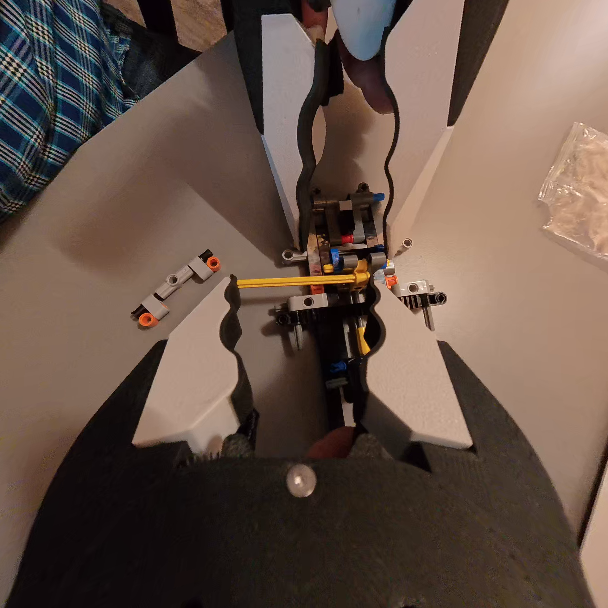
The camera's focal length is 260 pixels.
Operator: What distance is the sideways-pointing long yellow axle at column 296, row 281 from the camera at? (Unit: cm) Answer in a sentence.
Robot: The camera is separated from the sideways-pointing long yellow axle at column 296, row 281 by 14.3 cm.
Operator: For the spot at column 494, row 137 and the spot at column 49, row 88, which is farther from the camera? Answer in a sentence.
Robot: Comparing the spot at column 49, row 88 and the spot at column 494, row 137, the more distant object is the spot at column 494, row 137.
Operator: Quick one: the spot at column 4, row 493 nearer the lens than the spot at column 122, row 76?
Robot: yes
